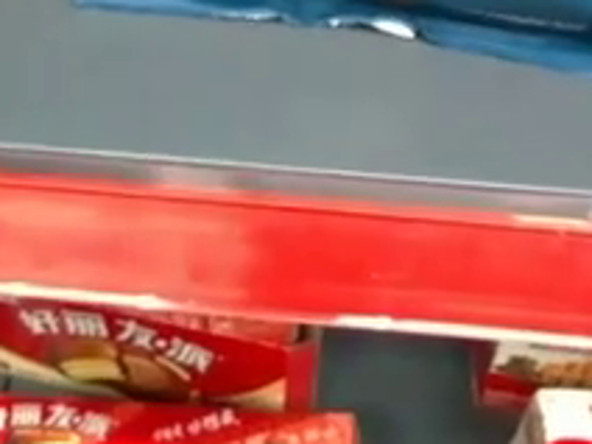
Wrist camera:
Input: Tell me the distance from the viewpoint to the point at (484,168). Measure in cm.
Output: About 28 centimeters
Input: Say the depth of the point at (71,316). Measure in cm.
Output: About 59 centimeters
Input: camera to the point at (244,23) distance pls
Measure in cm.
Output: About 32 centimeters
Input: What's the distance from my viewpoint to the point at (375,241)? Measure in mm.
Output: About 280 millimeters
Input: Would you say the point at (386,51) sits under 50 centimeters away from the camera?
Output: Yes
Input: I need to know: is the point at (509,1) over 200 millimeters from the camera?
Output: Yes
